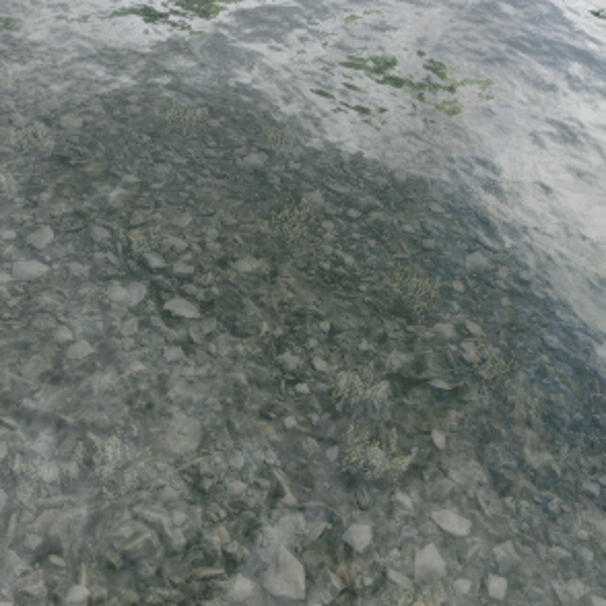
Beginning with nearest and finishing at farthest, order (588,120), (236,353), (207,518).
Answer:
(207,518) → (236,353) → (588,120)

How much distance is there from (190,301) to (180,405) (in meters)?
0.96

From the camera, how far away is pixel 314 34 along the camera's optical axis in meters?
8.96

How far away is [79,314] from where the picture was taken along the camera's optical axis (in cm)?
471

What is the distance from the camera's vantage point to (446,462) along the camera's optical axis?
4.46m

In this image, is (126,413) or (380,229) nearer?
(126,413)

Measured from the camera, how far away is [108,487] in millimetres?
3853

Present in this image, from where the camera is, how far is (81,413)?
4150 millimetres

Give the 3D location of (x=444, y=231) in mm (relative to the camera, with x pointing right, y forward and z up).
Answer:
(1278, 6281, 666)

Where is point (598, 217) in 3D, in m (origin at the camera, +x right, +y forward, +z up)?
(2.91, 6.90, 0.86)

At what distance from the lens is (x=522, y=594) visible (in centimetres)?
395

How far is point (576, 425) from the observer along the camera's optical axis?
4924 millimetres

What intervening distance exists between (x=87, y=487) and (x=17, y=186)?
118 inches

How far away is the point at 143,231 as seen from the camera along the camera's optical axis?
5.33 m

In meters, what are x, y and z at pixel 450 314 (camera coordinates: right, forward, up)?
(1.17, 5.50, -0.09)

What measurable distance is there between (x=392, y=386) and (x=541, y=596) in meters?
1.57

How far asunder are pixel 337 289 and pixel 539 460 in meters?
1.94

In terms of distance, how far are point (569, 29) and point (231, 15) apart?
5264 millimetres

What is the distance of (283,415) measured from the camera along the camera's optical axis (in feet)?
14.6

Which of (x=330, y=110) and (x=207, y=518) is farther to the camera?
(x=330, y=110)

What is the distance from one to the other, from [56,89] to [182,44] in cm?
194

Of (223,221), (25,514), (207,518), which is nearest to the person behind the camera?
(25,514)

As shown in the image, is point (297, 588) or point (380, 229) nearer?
point (297, 588)
